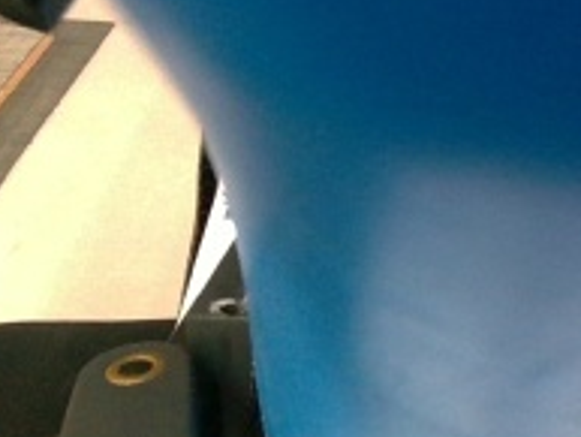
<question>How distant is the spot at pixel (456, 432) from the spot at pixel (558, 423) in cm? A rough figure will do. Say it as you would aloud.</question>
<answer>One centimetre</answer>
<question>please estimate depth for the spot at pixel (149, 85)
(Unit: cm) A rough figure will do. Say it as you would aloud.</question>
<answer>One hundred forty centimetres</answer>
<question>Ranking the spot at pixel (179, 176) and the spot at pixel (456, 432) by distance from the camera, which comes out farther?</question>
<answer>The spot at pixel (179, 176)</answer>
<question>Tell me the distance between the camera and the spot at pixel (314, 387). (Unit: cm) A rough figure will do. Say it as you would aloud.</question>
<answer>Seven centimetres</answer>
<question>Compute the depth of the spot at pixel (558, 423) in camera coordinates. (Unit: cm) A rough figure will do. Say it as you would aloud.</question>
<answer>Six centimetres</answer>
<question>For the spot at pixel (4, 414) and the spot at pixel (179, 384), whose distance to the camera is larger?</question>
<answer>The spot at pixel (4, 414)</answer>
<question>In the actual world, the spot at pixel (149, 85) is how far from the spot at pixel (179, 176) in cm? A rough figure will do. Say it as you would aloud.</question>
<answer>Twenty-nine centimetres</answer>
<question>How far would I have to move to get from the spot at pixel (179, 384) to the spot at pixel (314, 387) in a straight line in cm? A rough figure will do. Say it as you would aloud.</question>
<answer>Two centimetres</answer>
